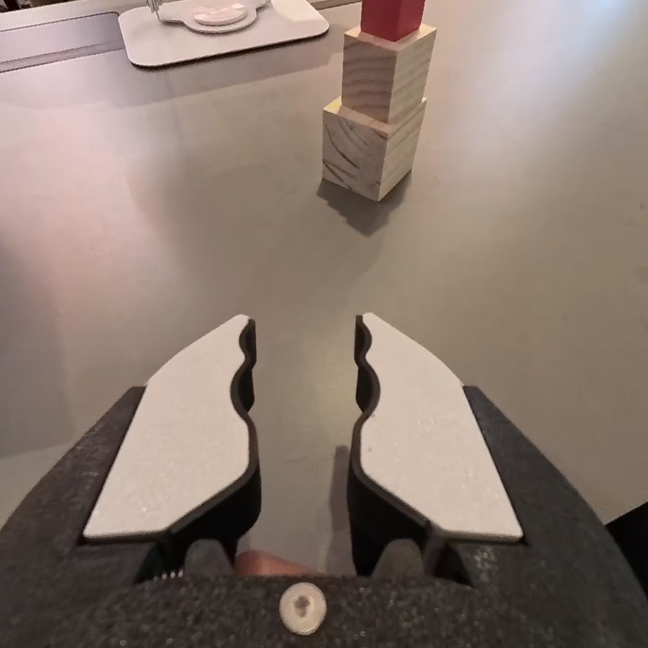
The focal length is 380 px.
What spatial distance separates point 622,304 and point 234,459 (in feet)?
0.818

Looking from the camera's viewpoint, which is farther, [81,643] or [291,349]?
[291,349]

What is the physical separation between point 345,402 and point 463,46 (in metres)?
0.429

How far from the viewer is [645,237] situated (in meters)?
0.260

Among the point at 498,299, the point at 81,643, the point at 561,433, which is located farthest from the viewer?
the point at 498,299

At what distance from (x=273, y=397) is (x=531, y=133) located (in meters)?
0.310

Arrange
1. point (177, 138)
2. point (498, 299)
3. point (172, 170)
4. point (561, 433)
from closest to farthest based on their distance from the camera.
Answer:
point (561, 433) < point (498, 299) < point (172, 170) < point (177, 138)

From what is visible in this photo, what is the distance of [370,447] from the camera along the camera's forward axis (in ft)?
0.249

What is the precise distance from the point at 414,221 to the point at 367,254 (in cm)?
4.6

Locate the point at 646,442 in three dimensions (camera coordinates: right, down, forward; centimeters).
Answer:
(15.1, 5.7, 18.1)

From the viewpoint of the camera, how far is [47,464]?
0.560 feet

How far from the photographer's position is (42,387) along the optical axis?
0.636 feet

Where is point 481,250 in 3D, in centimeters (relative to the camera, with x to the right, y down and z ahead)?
(10.2, -4.7, 25.3)

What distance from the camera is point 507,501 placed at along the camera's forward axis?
6.6 cm

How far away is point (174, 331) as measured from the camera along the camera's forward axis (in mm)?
215

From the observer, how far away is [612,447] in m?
0.179

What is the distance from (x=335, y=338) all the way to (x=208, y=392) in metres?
0.130

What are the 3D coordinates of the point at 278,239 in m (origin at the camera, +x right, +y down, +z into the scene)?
(-0.032, -0.056, 0.259)

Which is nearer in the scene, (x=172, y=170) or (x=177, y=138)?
(x=172, y=170)

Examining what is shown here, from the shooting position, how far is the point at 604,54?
1.355 feet

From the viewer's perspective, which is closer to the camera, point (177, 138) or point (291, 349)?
point (291, 349)

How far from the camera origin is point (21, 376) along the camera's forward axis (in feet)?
0.648

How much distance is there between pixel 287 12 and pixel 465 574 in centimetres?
59.1
